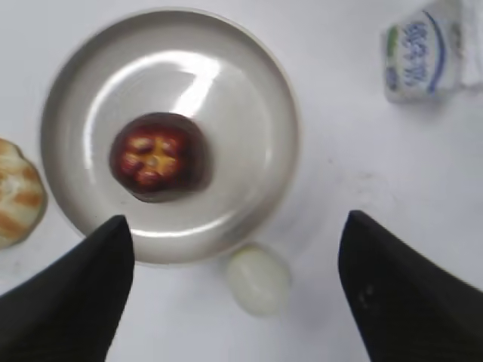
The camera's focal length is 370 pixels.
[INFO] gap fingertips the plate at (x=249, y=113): 19cm
